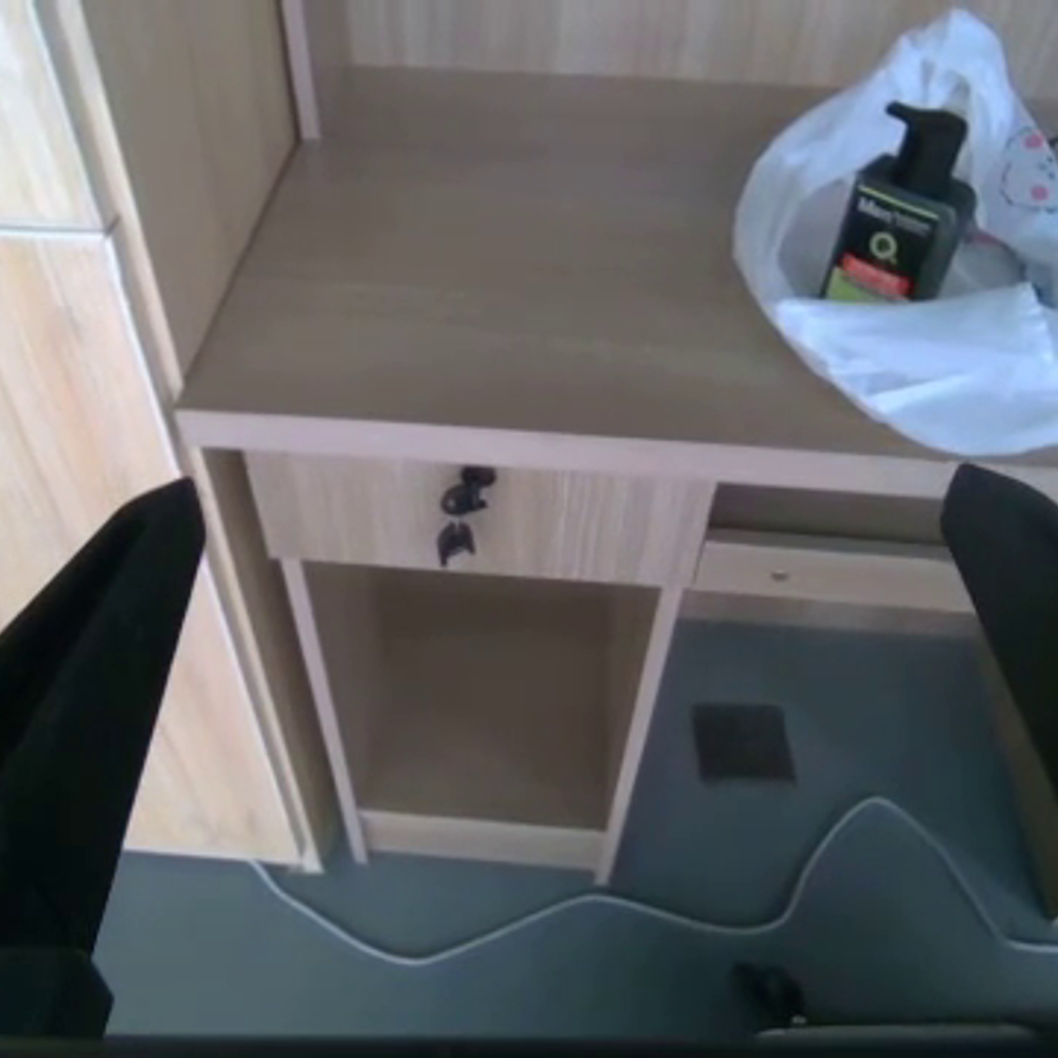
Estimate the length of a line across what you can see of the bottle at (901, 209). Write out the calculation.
Physical span ~ 6.1 cm
Edges: (854, 195), (963, 228)
Apparent span = sqrt((963 - 854)**2 + (228 - 195)**2) = 114 px
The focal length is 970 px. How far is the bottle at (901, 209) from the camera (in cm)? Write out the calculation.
Distance = focal length * physical span / apparent span = 970 * 6.1 / 114 = 51.9 cm
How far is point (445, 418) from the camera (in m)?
0.535
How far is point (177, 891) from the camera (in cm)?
101.1
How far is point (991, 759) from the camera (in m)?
1.106
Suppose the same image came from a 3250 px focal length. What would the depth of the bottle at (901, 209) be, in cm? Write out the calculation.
Distance = focal length * physical span / apparent span = 3250 * 6.1 / 114 = 173.9 cm
